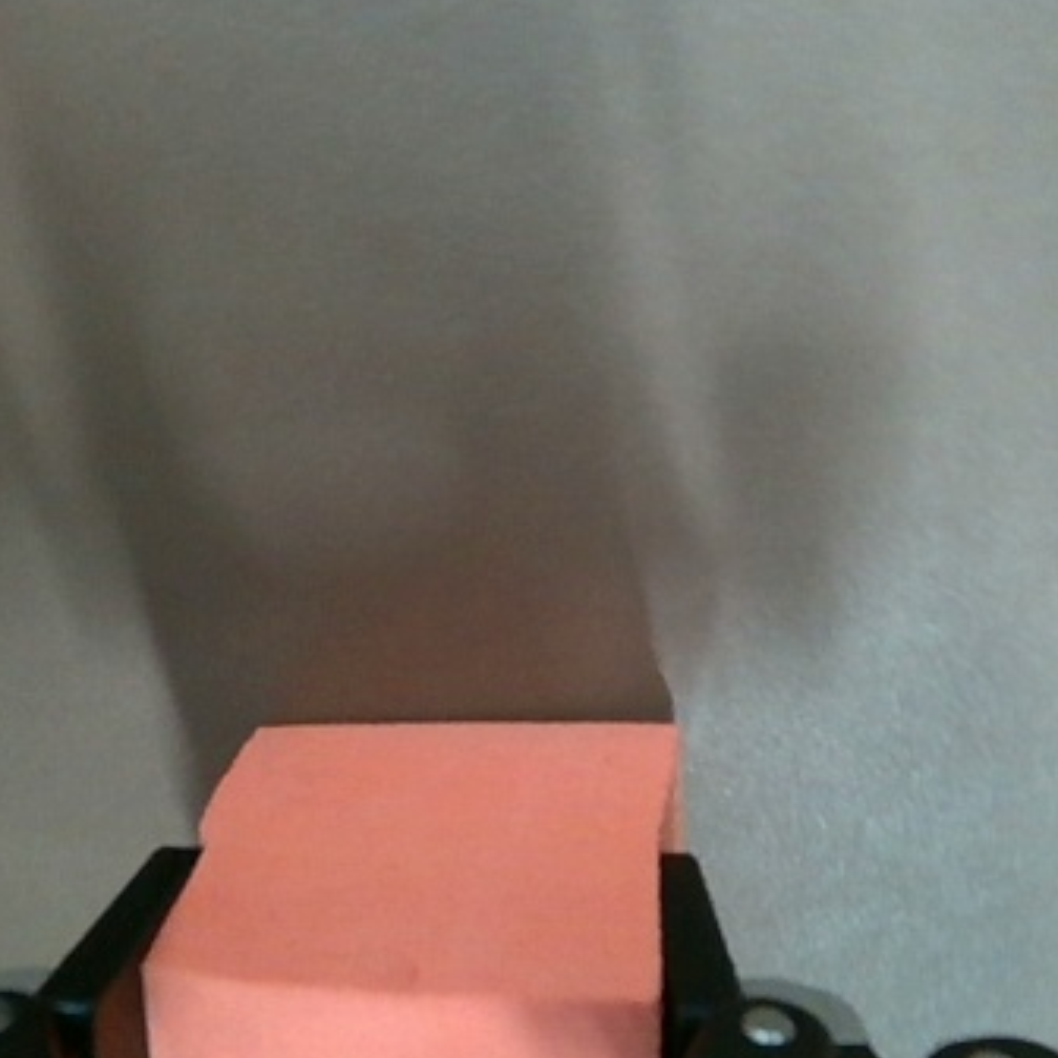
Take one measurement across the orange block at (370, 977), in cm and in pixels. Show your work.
Physical size ≈ 5.3 cm
Edge pixels: (146, 977), (659, 977)
Size in the image = 659 - 146 = 513 px
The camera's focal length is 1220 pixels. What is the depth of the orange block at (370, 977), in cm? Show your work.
Distance from the camera = focal length * physical size / size in the image = 1220 * 5.3 / 513 = 12.6 cm
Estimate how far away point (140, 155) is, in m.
0.161
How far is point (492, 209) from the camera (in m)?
0.157
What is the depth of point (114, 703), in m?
0.185
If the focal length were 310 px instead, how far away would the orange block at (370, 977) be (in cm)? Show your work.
Distance from the camera = focal length * physical size / size in the image = 310 * 5.3 / 513 = 3.2 cm
